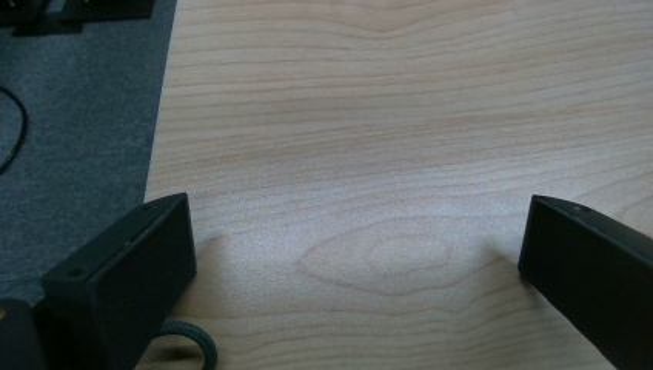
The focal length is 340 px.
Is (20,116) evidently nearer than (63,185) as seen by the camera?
No

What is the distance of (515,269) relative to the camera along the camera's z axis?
0.318ft

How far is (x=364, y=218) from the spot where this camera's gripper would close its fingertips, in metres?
0.010

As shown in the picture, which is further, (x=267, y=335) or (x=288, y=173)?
(x=288, y=173)

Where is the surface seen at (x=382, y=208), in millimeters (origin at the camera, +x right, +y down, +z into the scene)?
(18, 7, 105)

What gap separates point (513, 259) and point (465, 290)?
0.059ft

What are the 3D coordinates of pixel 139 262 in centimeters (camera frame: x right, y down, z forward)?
(-3.6, 1.5, 6.3)

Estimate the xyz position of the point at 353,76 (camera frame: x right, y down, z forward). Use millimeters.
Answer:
(10, -42, 130)

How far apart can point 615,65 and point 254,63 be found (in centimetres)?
14.4

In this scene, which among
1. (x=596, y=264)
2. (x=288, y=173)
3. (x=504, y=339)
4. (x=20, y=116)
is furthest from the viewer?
(x=20, y=116)

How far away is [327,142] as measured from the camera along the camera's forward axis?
0.382ft

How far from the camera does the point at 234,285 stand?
3.74 inches

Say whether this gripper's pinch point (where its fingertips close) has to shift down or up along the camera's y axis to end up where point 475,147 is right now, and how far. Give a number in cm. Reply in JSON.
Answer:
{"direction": "up", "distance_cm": 2.1}

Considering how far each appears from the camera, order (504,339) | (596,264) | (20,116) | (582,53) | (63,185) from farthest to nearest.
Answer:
(20,116), (63,185), (582,53), (504,339), (596,264)

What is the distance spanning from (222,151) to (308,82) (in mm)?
43

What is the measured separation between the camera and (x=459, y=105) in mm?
124

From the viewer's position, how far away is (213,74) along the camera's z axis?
0.131 meters

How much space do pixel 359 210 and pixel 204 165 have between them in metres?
0.054

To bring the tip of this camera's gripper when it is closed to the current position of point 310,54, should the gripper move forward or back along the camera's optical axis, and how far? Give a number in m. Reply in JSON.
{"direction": "forward", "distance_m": 0.022}

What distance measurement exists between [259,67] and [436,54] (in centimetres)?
7.2

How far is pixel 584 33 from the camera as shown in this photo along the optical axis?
141mm

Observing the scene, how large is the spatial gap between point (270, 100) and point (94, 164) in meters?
0.827

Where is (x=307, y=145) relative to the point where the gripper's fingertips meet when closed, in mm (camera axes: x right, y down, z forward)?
(-16, -21, 2)

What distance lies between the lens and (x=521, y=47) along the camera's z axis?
137 millimetres

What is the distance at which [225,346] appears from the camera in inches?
3.47

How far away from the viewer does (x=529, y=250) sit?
0.083 meters

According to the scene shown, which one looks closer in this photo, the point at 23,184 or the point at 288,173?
the point at 288,173
